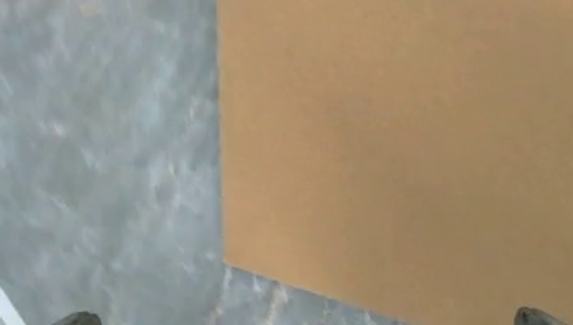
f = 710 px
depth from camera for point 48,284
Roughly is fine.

The camera is 49 cm from point 48,284.

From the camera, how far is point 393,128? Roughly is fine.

Depth: 34 cm.

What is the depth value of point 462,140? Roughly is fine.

Maybe 32 cm.

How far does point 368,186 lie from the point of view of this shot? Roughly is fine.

Depth: 36 cm.

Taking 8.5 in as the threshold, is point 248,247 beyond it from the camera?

yep

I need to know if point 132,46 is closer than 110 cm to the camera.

yep

